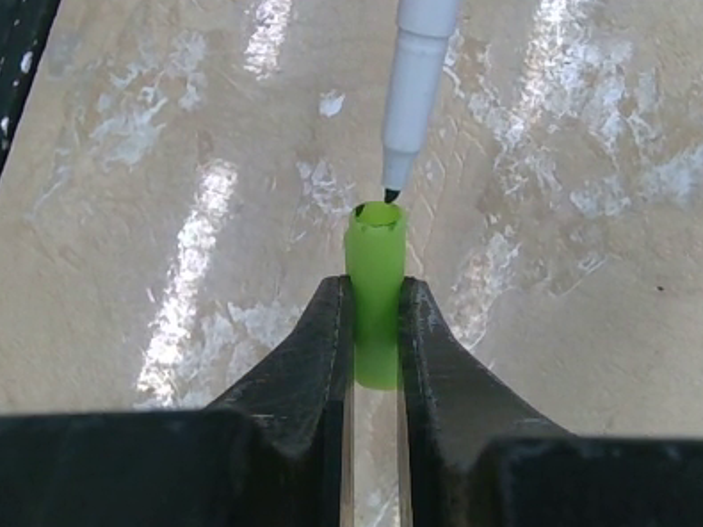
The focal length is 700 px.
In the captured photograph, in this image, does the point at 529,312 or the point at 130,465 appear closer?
the point at 130,465

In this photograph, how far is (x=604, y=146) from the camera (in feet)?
0.828

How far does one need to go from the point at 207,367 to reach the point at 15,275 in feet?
0.250

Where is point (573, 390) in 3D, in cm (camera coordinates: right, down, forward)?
(8.0, 4.5, 25.1)

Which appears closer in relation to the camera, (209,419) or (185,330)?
(209,419)

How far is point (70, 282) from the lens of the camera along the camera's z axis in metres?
0.255

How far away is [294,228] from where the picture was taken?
254 millimetres

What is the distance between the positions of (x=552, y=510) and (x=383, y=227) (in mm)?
103

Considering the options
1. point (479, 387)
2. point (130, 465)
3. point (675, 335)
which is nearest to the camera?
point (130, 465)

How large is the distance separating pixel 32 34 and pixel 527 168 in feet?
0.613

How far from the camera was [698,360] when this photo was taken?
0.251m

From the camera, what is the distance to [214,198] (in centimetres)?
25.4

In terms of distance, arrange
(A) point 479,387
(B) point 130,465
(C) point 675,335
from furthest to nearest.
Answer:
1. (C) point 675,335
2. (A) point 479,387
3. (B) point 130,465

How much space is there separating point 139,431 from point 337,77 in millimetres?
233

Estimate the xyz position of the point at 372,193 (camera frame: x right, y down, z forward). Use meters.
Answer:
(0.008, -0.026, 0.253)

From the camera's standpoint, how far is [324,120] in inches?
10.00

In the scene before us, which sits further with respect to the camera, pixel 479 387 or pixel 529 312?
pixel 529 312

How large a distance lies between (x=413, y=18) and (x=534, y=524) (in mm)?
88

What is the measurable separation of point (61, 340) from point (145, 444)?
24.0cm

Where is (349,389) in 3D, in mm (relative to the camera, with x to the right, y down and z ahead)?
(0, 15, 88)

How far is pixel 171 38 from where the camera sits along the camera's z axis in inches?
10.05

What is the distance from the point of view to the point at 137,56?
25.5 cm

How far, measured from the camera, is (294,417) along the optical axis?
7.8 centimetres
